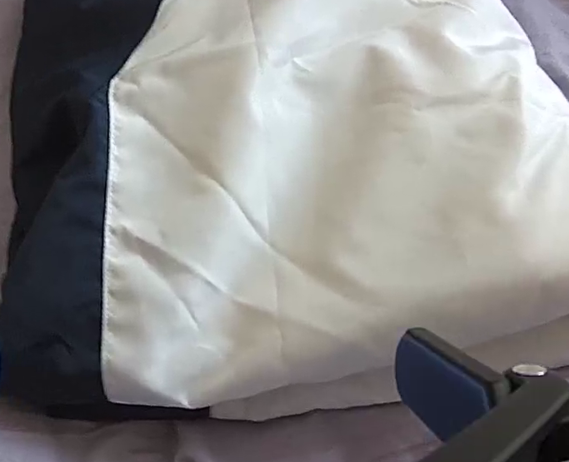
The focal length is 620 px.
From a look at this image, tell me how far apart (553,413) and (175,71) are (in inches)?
7.38

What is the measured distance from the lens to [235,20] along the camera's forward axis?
0.240m

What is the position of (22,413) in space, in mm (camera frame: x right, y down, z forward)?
(-90, 65, 199)

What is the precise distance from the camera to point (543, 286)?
18.4 centimetres

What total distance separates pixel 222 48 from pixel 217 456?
14.9 cm

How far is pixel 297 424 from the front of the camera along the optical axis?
20.3 cm

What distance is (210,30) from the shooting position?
0.784 feet

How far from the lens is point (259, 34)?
0.773 ft

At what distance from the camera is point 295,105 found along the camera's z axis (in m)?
0.225

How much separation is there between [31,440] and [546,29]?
0.313 metres

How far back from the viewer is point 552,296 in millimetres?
186

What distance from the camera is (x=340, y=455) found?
0.650 feet

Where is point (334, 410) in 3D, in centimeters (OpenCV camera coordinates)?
(1.8, 6.1, 20.5)

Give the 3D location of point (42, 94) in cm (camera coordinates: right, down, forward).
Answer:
(-9.9, -5.6, 23.9)

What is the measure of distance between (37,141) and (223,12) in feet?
0.304

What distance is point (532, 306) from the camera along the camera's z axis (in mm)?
187
